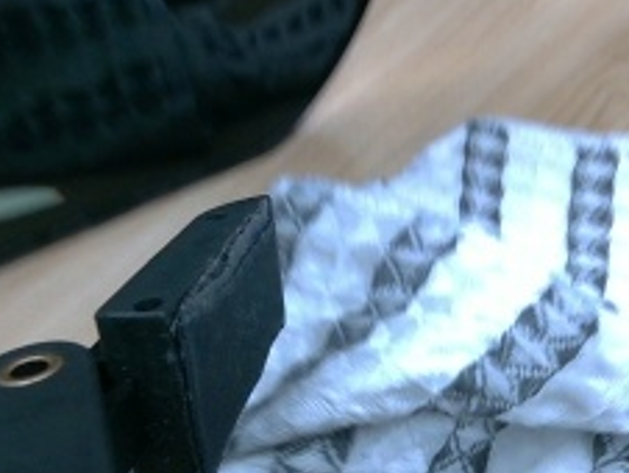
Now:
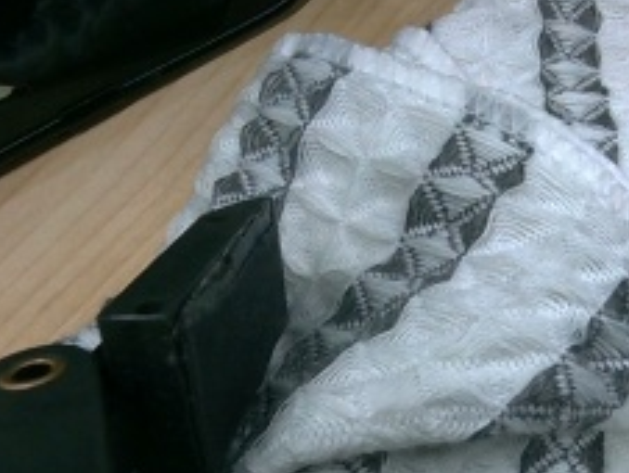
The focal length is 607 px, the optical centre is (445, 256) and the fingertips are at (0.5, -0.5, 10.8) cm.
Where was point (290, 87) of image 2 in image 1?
[290, 214]
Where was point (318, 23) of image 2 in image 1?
[300, 165]
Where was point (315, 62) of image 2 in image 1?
[307, 194]
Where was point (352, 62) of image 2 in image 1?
[334, 194]
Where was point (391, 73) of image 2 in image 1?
[363, 201]
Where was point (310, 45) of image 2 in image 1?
[302, 183]
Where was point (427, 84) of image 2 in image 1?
[389, 206]
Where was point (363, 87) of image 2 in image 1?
[343, 208]
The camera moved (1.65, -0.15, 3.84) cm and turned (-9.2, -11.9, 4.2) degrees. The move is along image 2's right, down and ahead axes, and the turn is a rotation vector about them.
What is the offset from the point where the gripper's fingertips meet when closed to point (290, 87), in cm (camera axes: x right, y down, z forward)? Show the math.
Match in image 1: (290, 214)
Lens distortion: small
With the camera's turn undone = (290, 214) rotated by (9.2, 11.9, -4.2) degrees = (411, 124)
Parallax in x = 411 - 290 = 121 px
Pixels from centre = 411 - 445 = -34 px
Depth = (focal length × move right - pixels from centre × move ahead) / parallax = (607 × 1.65 - (-34) × 3.84) / 121 = (1001.55 - (-130.56)) / 121 = 1132.11 / 121 = 9.4 cm
Right of the camera = (x - centre x) × depth / focal length = (290 - 445) × 9.4 / 607 = -2.4 cm
Down from the camera = (y - centre y) × depth / focal length = (87 - 256) × 9.4 / 607 = -2.6 cm
Offset = (right, down, depth) - fingertips = (-2.4, -2.6, 9.4) - (0.5, -0.5, 10.8) = (-2.9, -2.1, -1.4) cm
Between the fingers? no
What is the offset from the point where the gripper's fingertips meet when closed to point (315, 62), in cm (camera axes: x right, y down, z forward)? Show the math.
Match in image 1: (307, 194)
Lens distortion: small
With the camera's turn undone = (307, 194) rotated by (9.2, 11.9, -4.2) degrees = (426, 102)
Parallax in x = 426 - 315 = 111 px
Pixels from centre = 426 - 445 = -19 px
Depth = (focal length × move right - pixels from centre × move ahead) / parallax = (607 × 1.65 - (-19) × 3.84) / 111 = (1001.55 - (-72.96)) / 111 = 1074.51 / 111 = 9.7 cm
Right of the camera = (x - centre x) × depth / focal length = (315 - 445) × 9.7 / 607 = -2.1 cm
Down from the camera = (y - centre y) × depth / focal length = (62 - 256) × 9.7 / 607 = -3.1 cm
Offset = (right, down, depth) - fingertips = (-2.1, -3.1, 9.7) - (0.5, -0.5, 10.8) = (-2.6, -2.6, -1.1) cm
Between the fingers? no
